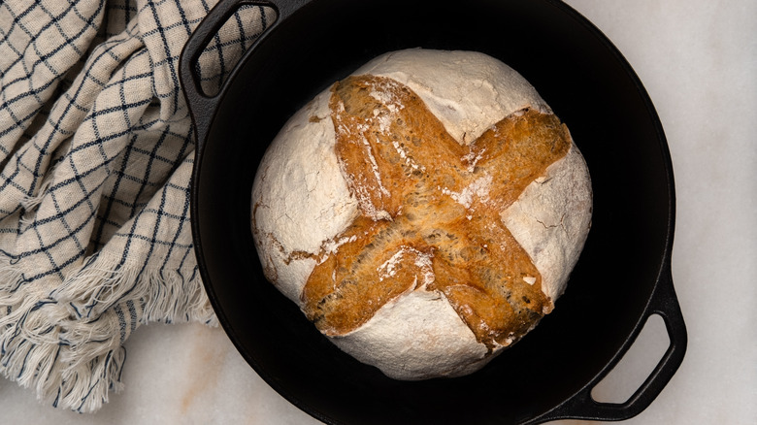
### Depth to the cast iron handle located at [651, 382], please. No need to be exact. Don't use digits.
Five hundred sixty-seven millimetres.

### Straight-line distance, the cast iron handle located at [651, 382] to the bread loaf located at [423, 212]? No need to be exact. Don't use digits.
One hundred sixty-seven millimetres.

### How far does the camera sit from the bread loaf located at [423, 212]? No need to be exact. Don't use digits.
Five hundred fifty-four millimetres.

